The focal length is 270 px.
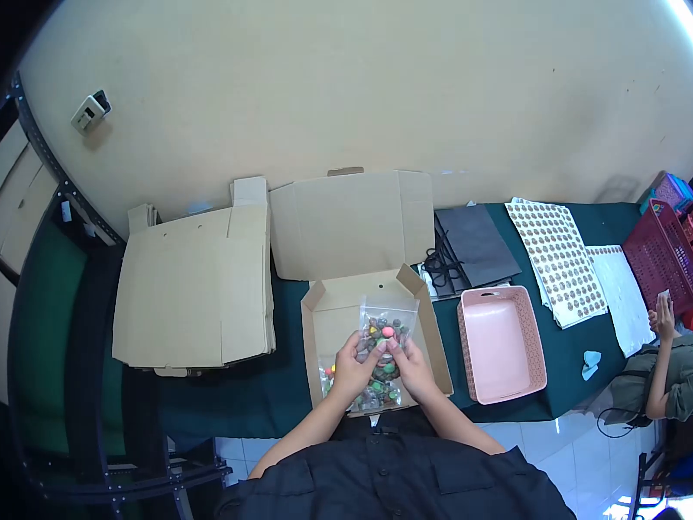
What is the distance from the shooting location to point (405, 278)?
73.6 centimetres

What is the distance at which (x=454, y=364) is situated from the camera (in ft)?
2.120

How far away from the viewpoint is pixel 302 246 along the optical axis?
2.570 feet

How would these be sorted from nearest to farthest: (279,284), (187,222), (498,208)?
1. (187,222)
2. (279,284)
3. (498,208)

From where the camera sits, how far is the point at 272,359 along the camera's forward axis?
2.041 ft

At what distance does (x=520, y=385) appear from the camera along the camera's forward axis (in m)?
0.578

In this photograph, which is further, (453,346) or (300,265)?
(300,265)

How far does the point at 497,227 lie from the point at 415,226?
33.7 cm

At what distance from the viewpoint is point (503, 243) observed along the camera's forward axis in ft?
2.612

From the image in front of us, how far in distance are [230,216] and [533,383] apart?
3.166 ft

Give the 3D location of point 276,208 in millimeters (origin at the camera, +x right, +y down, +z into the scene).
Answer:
(-203, -147, 739)

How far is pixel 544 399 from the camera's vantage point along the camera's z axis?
0.508m

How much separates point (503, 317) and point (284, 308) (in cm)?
64.1

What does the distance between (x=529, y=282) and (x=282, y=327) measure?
77.7 cm

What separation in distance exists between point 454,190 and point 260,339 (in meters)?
0.750

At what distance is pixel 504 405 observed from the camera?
1.750ft

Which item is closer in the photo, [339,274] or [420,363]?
[420,363]

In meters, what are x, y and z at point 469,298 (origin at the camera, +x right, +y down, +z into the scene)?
(0.342, 0.109, 0.681)

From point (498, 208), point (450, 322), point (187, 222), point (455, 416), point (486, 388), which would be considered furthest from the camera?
point (498, 208)

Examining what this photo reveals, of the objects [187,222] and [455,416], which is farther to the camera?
[187,222]

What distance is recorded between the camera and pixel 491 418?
0.537 m

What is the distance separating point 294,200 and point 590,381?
1.120 metres

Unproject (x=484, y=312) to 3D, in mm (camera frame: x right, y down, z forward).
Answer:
(388, 151, 668)
